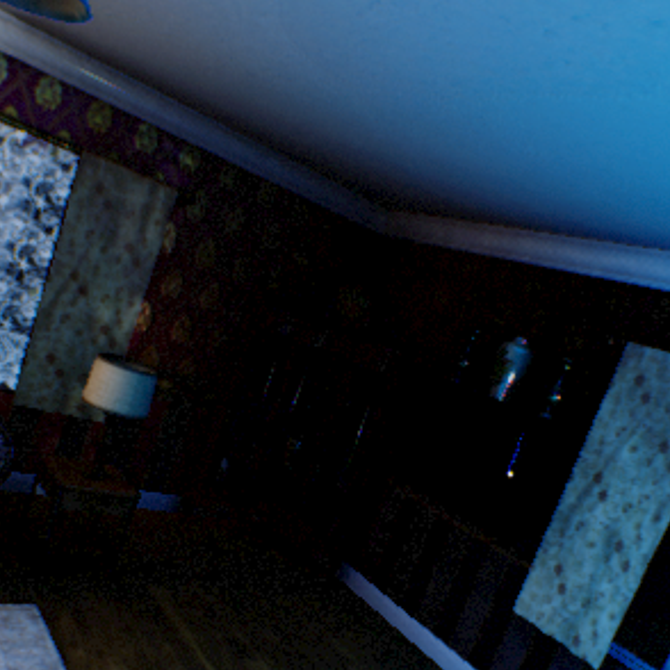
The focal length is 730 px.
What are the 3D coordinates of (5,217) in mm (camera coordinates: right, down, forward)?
(-2314, -771, 5353)

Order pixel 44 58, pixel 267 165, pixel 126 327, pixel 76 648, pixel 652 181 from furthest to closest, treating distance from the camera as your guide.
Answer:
pixel 267 165
pixel 126 327
pixel 44 58
pixel 76 648
pixel 652 181

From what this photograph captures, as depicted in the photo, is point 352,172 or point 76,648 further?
point 352,172

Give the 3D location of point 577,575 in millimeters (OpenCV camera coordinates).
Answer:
(1525, 1523, 4375)

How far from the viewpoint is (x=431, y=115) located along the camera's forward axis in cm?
376

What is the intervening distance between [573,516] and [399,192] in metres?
2.82

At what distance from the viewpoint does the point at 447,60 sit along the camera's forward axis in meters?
3.04

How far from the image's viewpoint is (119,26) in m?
4.32

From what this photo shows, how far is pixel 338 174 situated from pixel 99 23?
7.28 feet

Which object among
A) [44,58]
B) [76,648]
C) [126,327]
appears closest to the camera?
[76,648]

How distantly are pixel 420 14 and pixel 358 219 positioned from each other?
4119mm

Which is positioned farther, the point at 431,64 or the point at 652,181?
the point at 652,181

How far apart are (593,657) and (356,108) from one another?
135 inches

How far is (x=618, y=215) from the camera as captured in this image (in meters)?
4.24

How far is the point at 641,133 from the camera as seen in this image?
300cm

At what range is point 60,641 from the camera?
12.3 ft

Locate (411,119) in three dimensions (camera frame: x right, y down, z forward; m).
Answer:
(0.39, -1.05, 3.96)

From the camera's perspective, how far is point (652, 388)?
4.38 meters

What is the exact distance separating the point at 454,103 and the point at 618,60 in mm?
1057

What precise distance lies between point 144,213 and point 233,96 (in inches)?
49.5

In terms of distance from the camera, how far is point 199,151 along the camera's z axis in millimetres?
5971

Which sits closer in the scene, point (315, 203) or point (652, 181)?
point (652, 181)

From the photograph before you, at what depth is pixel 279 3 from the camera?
3.13m
